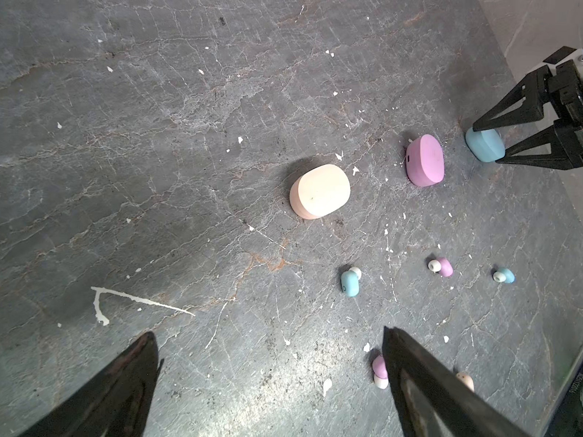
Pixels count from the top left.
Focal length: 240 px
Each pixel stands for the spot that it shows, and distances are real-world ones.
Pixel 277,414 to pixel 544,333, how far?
Roughly 41.5 cm.
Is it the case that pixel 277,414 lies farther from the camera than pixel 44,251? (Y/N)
Y.
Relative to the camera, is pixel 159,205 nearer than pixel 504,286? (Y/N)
Y.
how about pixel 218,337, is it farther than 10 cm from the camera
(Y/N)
Y.
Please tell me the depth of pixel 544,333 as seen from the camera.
Roughly 38.3 cm.
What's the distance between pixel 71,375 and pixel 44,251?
Roughly 7.4 cm.
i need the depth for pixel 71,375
Roughly 14.5 cm.
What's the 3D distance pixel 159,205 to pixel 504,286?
Roughly 44.6 cm.
